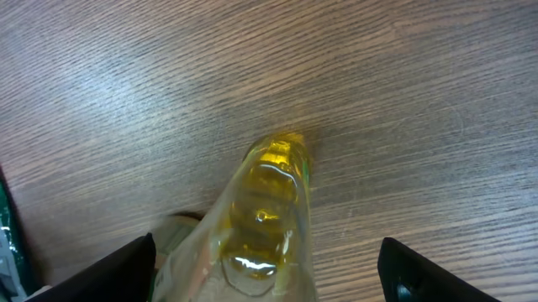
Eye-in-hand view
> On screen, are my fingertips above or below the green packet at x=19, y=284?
above
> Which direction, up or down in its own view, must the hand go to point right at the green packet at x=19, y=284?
down
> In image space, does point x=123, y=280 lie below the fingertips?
yes
